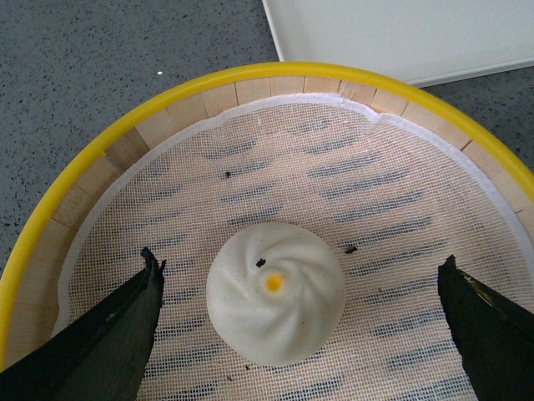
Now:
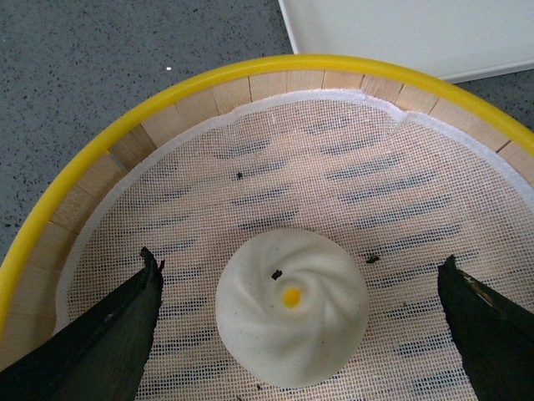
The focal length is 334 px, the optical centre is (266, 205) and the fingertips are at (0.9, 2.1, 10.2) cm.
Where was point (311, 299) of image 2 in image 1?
[292, 285]
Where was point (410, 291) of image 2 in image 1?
[385, 278]
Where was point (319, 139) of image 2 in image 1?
[302, 140]
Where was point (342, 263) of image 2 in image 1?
[321, 252]
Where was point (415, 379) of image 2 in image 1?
[388, 357]
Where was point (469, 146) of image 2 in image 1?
[437, 145]
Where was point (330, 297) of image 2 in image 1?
[309, 283]
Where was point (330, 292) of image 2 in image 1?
[309, 278]
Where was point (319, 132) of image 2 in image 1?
[302, 133]
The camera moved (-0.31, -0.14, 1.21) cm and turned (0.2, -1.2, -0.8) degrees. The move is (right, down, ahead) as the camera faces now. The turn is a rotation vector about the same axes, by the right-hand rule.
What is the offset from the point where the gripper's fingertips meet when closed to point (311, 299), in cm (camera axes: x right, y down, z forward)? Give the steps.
Same point in image 1: (292, 285)
Lens distortion: small
Without the rotation = (292, 285) rotated by (-0.2, 1.2, 0.8) degrees = (298, 287)
Parallax in x = 298 - 311 = -13 px
Pixels from centre = 298 - 266 = 32 px
Depth = (focal length * move right - pixels from centre * move ahead) / parallax = (334 * (-0.31) - 32 * 1.21) / (-13) = (-103.54 - 38.72) / (-13) = -142.26 / (-13) = 10.9 cm
Right of the camera = (x - centre x) * depth / focal length = (311 - 266) * 10.9 / 334 = 1.5 cm
Down from the camera = (y - centre y) * depth / focal length = (299 - 205) * 10.9 / 334 = 3.1 cm
From the fingertips = (right, down, depth) - fingertips = (1.5, 3.1, 10.9) - (0.9, 2.1, 10.2) = (0.6, 1.0, 0.7) cm
Between the fingers? maybe
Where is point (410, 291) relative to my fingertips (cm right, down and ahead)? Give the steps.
Same point in image 1: (385, 278)
Lens distortion: small
Without the rotation = (385, 278) rotated by (-0.2, 1.2, 0.8) degrees = (392, 282)
Parallax in x = 392 - 410 = -18 px
Pixels from centre = 392 - 266 = 126 px
Depth = (focal length * move right - pixels from centre * move ahead) / parallax = (334 * (-0.31) - 126 * 1.21) / (-18) = (-103.54 - 152.46) / (-18) = -256 / (-18) = 14.2 cm
Right of the camera = (x - centre x) * depth / focal length = (410 - 266) * 14.2 / 334 = 6.1 cm
Down from the camera = (y - centre y) * depth / focal length = (291 - 205) * 14.2 / 334 = 3.7 cm
From the fingertips = (right, down, depth) - fingertips = (6.1, 3.7, 14.2) - (0.9, 2.1, 10.2) = (5.2, 1.6, 4.0) cm
Between the fingers? no
